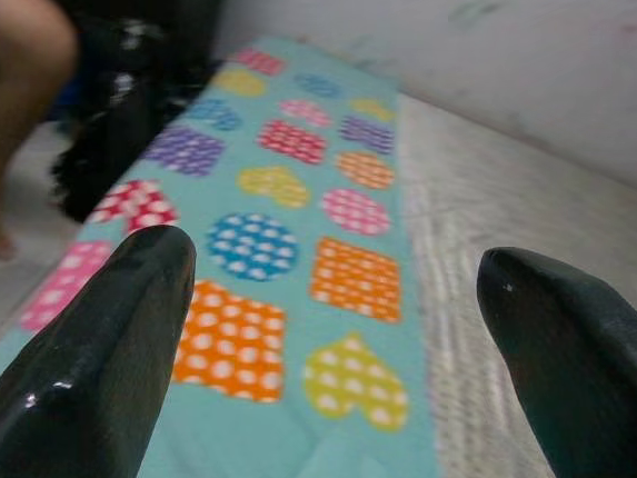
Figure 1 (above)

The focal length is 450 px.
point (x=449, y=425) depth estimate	52.7 centimeters
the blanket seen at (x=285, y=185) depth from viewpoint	77.4 centimeters
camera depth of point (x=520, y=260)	9.1 centimeters
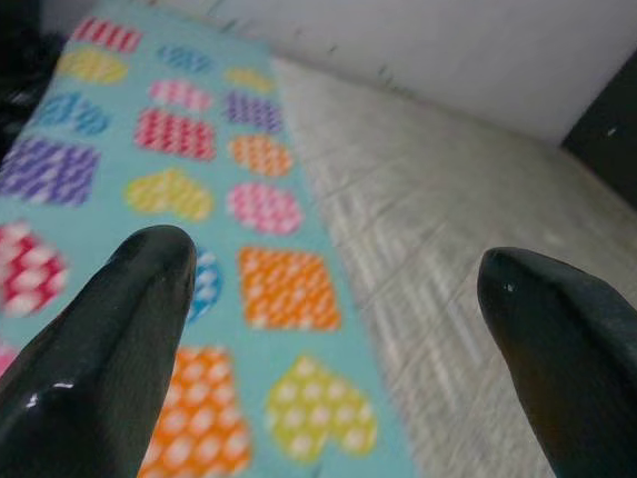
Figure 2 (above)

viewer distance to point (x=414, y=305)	69.1 centimeters
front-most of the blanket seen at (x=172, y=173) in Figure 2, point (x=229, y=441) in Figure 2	point (x=229, y=441) in Figure 2
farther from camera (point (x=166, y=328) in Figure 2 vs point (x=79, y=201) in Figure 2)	point (x=79, y=201) in Figure 2
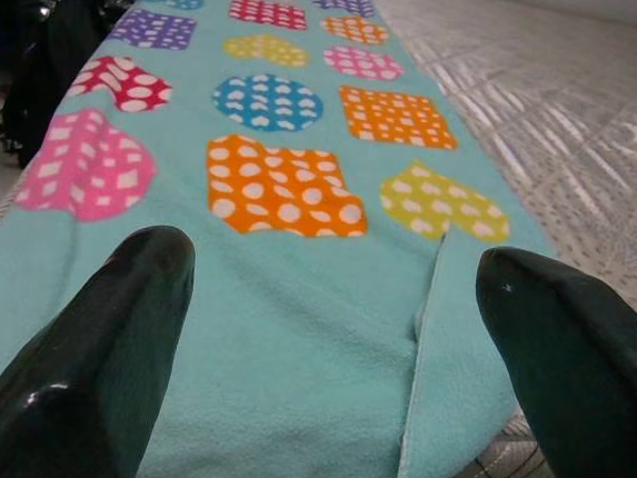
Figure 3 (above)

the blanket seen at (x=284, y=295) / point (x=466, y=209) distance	22.0 centimeters
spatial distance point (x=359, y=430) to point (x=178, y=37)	56.9 centimeters
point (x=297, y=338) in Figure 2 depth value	55.0 centimeters
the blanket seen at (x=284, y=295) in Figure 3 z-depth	30.5 centimeters
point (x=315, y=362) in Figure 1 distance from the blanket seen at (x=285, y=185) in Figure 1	34.8 centimeters
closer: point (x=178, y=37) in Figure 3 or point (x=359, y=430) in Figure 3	point (x=359, y=430) in Figure 3
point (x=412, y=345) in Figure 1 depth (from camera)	59.5 centimeters
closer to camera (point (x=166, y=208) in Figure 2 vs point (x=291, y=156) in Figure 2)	point (x=166, y=208) in Figure 2
